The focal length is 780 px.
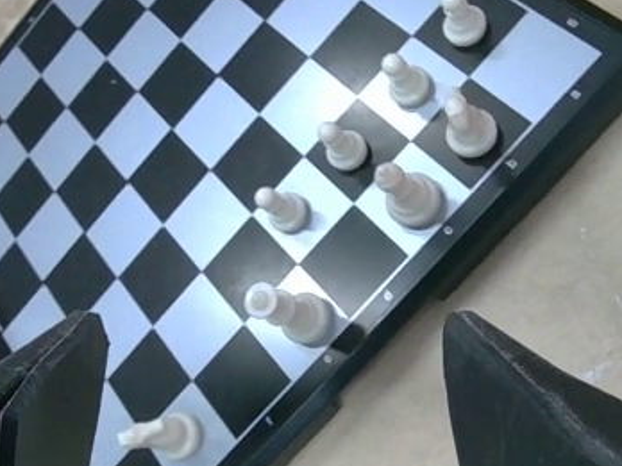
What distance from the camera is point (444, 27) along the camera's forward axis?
295 mm

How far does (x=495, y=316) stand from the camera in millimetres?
276

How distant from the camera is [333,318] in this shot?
286mm

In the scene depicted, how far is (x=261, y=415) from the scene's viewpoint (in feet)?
0.94

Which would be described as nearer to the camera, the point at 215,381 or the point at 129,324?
the point at 215,381

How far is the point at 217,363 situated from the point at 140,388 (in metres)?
0.04

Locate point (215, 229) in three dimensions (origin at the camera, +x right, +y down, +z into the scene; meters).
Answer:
(-0.040, -0.001, 0.321)

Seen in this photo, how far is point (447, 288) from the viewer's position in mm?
279

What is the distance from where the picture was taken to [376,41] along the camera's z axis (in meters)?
0.31

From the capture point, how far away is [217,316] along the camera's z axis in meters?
0.31

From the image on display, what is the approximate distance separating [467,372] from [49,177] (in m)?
0.29

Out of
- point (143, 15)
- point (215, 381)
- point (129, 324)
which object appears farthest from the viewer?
point (143, 15)

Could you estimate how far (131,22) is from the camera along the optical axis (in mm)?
380

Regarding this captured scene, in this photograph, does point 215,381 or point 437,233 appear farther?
point 215,381

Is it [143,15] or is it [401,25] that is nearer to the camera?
[401,25]

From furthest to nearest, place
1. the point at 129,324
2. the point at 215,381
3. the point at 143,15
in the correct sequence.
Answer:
the point at 143,15
the point at 129,324
the point at 215,381

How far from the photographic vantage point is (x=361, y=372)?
11.04 inches

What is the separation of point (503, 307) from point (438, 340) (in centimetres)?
2.6

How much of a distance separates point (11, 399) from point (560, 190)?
0.735ft

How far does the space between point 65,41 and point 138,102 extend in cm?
7.0

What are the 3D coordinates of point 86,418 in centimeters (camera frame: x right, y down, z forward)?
(-3.9, 3.2, 13.2)

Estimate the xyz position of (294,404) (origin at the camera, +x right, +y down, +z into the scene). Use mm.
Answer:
(-7, 63, 284)

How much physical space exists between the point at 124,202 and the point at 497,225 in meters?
0.17
